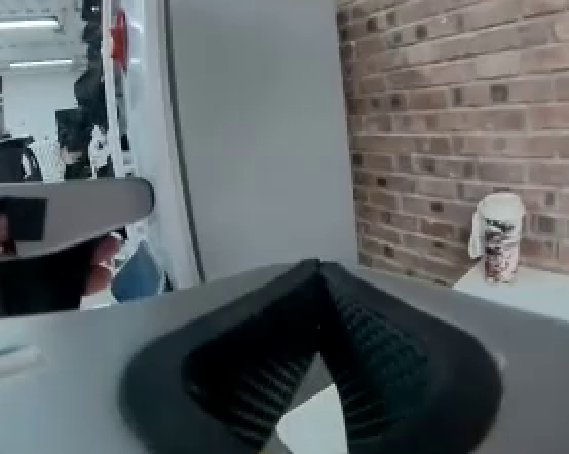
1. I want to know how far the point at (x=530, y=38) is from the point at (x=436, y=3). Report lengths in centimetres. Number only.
24.0
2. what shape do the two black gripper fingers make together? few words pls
a pointed arch, like an upside-down V
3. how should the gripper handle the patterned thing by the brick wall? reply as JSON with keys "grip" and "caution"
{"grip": "close gently around the sides and keep it upright", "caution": "don't squeeze hard, it could deform or spill if there's anything inside"}
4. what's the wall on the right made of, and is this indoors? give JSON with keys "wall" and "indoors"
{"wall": "brick", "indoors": true}
